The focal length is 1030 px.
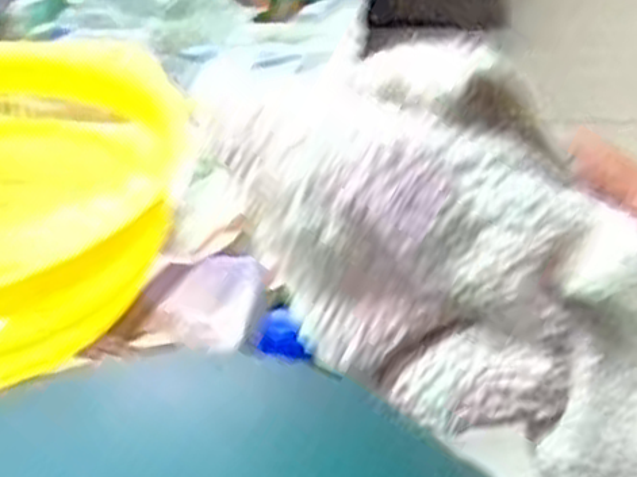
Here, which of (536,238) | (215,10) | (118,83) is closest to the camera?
(536,238)

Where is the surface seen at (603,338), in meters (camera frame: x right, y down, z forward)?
(0.086, 0.030, 0.306)

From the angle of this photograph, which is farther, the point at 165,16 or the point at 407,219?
the point at 165,16

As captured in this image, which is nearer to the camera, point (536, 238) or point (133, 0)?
point (536, 238)

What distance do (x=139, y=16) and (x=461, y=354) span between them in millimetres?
761

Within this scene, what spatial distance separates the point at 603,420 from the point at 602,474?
18 millimetres

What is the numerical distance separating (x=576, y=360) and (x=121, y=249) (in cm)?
23.9

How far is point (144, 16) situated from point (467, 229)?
2.550ft

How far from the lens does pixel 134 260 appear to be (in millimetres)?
479

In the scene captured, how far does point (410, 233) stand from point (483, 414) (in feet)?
0.23

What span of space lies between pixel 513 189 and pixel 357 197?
44 millimetres

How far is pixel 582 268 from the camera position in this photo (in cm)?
28.9

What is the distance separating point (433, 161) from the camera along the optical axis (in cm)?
28.6

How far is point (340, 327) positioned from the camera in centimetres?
33.7

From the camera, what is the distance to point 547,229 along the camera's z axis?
28.8cm

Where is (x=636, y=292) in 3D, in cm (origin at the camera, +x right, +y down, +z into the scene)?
(8.9, 1.5, 28.2)

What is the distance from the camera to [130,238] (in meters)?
0.47

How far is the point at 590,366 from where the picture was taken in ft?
1.00

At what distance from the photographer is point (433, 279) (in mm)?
306

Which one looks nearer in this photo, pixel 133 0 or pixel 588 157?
pixel 588 157

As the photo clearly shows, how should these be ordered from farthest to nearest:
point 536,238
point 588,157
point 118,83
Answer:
point 118,83, point 588,157, point 536,238

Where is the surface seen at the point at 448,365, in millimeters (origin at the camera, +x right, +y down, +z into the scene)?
(41, 41, 327)

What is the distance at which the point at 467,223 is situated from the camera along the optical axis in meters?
0.29
